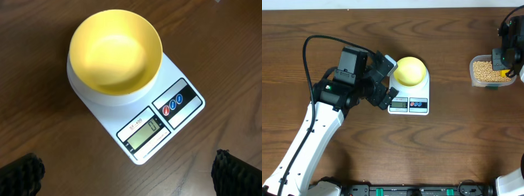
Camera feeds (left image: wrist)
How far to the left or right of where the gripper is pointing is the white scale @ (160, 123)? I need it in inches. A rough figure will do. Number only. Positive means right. 2
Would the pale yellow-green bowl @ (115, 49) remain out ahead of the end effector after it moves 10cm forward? Yes.
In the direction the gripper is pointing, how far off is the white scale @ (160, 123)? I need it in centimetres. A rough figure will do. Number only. 16
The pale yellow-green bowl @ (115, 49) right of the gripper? No.
